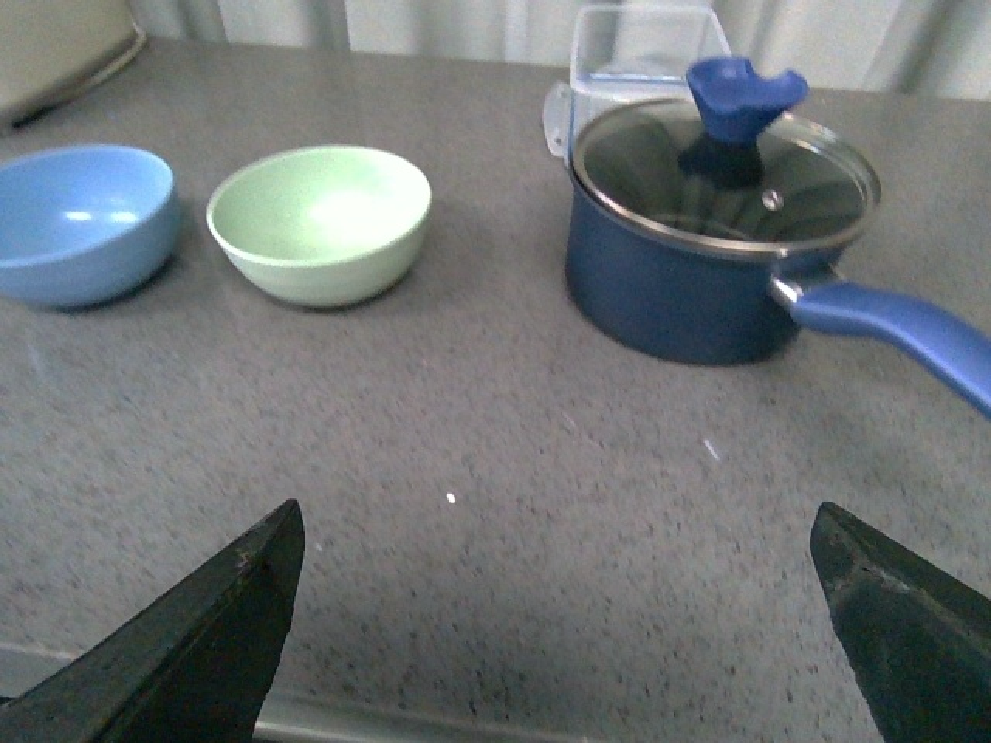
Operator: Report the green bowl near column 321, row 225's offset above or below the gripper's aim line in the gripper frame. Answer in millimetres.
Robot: You'd move 53 millimetres down.
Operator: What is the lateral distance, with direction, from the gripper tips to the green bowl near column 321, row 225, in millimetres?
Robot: Looks like 132 millimetres to the left.
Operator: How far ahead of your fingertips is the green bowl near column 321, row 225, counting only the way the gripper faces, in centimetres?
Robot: About 35 centimetres along the axis.
